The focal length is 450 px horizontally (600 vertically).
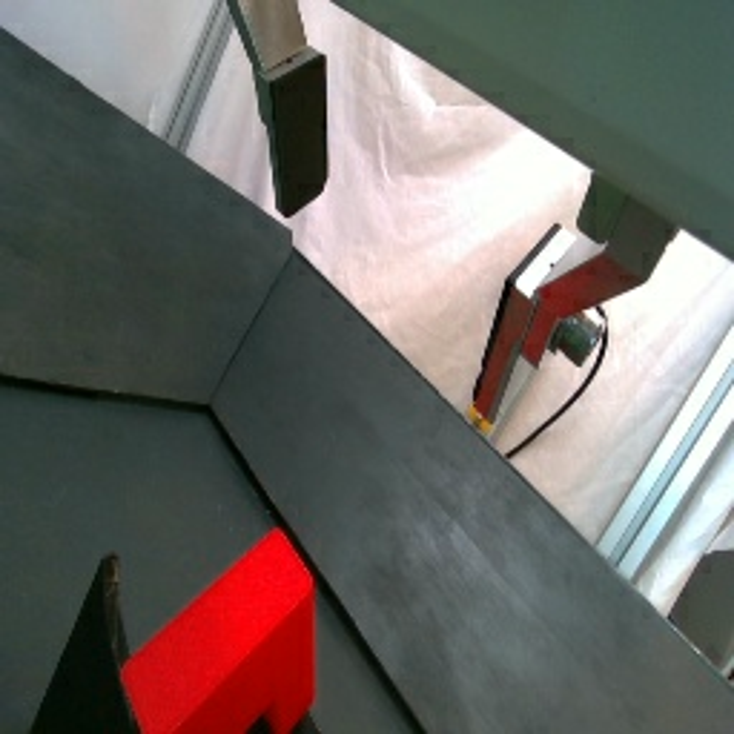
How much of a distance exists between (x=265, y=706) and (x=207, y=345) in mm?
352

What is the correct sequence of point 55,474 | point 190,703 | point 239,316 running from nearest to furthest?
point 190,703 → point 55,474 → point 239,316

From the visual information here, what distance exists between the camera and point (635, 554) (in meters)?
0.439

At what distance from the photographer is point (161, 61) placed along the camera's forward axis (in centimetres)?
91.2

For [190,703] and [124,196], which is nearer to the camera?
[190,703]

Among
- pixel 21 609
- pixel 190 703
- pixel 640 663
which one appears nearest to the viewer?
pixel 190 703

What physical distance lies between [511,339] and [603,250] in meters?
0.028

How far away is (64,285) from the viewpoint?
0.367m

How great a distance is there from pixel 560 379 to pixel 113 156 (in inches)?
20.02

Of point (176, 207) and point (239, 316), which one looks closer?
point (176, 207)

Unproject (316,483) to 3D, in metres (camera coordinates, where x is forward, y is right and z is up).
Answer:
(0.437, -0.040, -0.082)

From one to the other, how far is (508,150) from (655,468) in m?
0.358

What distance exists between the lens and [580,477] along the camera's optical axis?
1.659 feet

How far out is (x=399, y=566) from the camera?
1.297 ft

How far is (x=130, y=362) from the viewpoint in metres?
0.412

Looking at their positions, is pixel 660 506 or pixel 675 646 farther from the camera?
pixel 660 506

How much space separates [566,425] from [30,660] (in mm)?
506

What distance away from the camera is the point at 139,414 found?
1.350 ft

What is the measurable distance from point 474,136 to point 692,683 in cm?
53.9

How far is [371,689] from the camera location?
1.129ft

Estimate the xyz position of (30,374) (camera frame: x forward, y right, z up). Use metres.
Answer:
(0.341, -0.252, -0.002)

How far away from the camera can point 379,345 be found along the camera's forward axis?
532 millimetres

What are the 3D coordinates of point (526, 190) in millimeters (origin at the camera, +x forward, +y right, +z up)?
(574, 215, 173)
